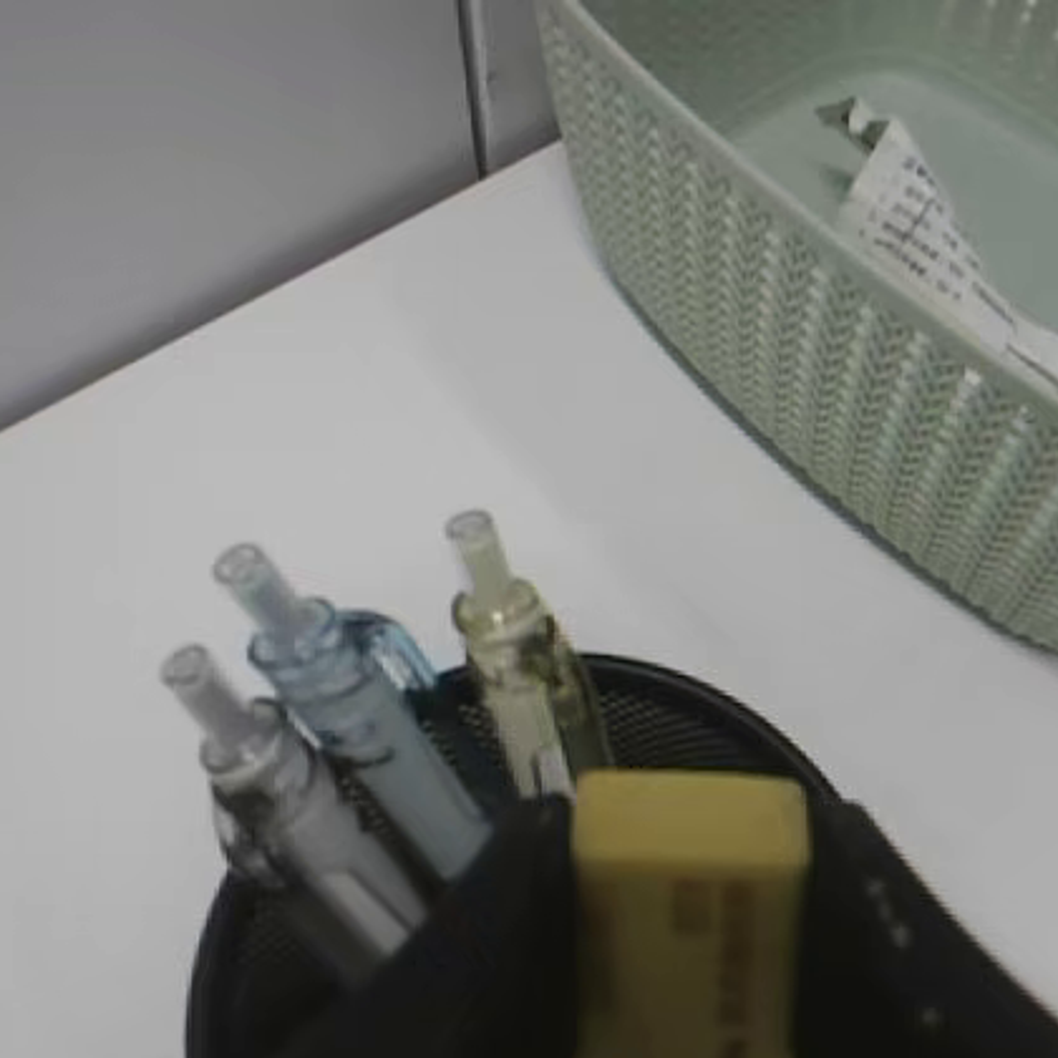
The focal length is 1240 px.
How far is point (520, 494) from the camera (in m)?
0.288
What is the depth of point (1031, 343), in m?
0.290
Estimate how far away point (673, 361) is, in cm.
30.7
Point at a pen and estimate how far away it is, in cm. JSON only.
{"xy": [323, 656], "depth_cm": 13.7}
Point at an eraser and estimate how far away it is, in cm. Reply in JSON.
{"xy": [688, 857], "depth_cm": 10.4}
